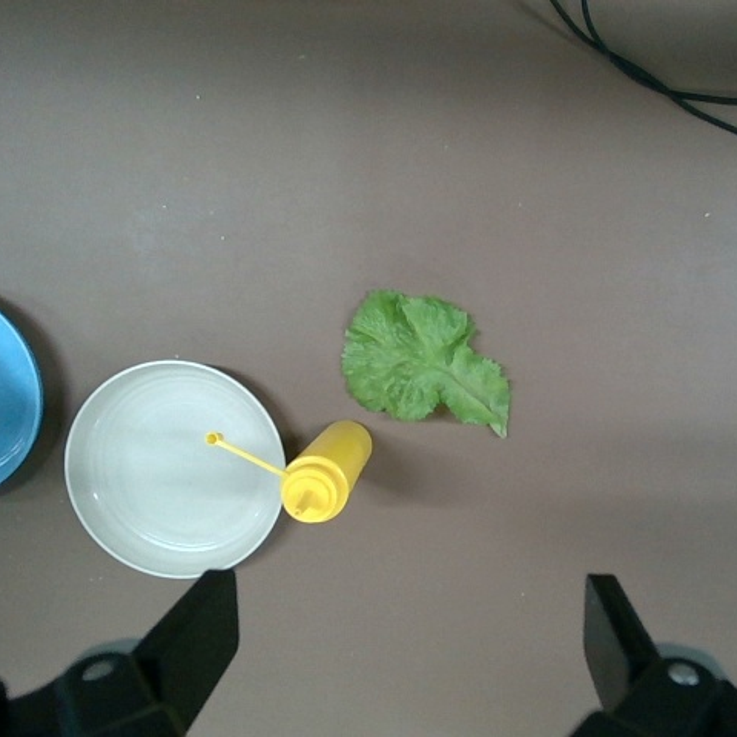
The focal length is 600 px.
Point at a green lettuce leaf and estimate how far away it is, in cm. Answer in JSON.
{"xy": [421, 360], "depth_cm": 53.4}
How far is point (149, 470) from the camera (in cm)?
54.9
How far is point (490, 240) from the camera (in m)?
0.527
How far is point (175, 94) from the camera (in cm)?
51.7
